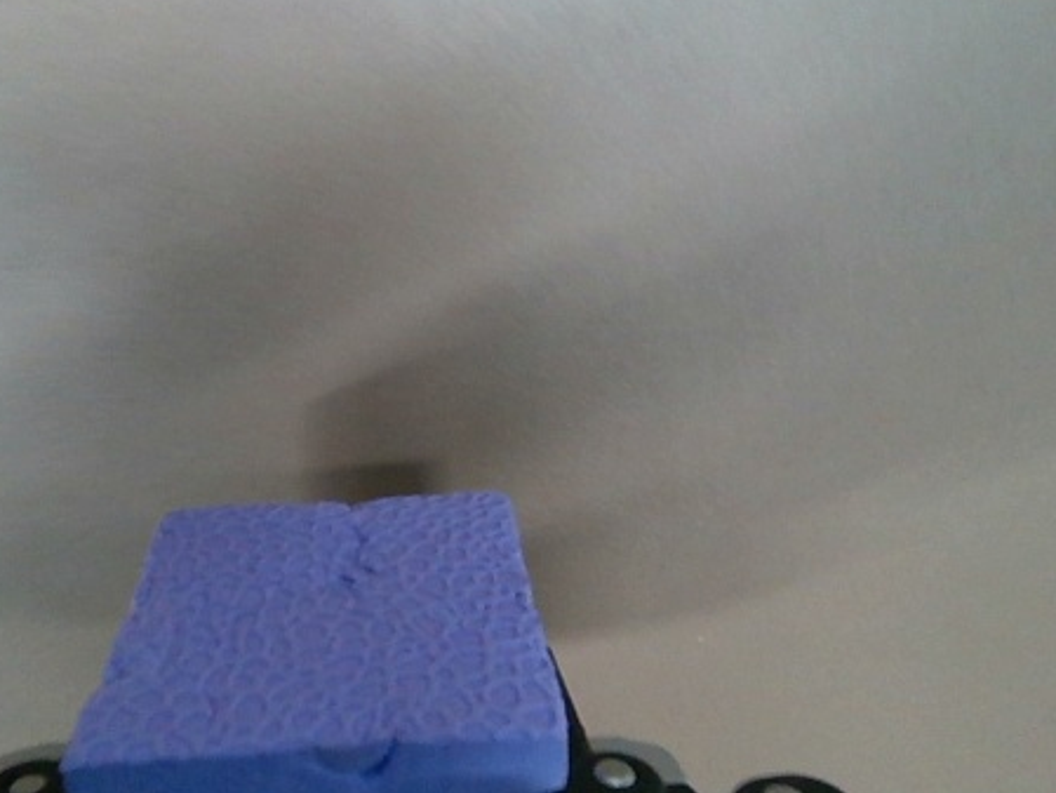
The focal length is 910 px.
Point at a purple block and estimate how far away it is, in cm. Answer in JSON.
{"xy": [321, 723], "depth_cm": 10.6}
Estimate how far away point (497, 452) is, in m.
0.189
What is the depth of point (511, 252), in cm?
17.4
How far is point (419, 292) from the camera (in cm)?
17.8
